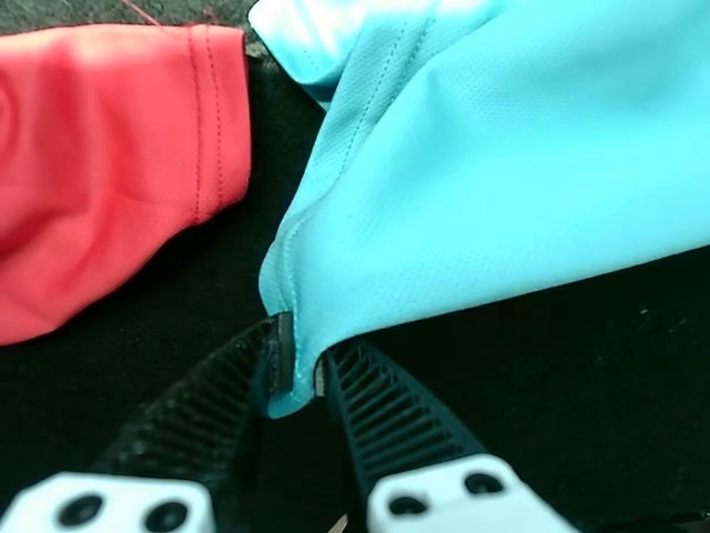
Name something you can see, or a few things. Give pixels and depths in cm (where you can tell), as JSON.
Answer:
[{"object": "turquoise shirt", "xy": [498, 188]}, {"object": "red shirt", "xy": [99, 168], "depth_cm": 17.4}]

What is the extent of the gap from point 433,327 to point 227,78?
0.401 ft

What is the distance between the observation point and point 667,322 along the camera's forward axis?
204mm

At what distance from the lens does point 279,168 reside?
189mm

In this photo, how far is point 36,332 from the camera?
0.646ft

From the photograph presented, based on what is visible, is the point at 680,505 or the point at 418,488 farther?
the point at 680,505

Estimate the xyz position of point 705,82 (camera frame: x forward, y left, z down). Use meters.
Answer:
(0.161, -0.116, -0.056)

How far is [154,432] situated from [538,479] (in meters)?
0.199

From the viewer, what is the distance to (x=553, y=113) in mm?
159

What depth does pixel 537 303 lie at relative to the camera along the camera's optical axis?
0.669ft

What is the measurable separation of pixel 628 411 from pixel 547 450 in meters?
0.038

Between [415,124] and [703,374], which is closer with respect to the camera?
[415,124]

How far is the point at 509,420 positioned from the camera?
221 millimetres

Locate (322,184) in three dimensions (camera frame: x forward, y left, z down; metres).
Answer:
(0.166, 0.007, -0.024)

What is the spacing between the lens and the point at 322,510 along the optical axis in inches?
9.48

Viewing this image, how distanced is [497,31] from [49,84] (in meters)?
0.143

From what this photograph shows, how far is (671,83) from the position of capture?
0.528 ft

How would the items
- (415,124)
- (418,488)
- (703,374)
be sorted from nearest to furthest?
(418,488), (415,124), (703,374)
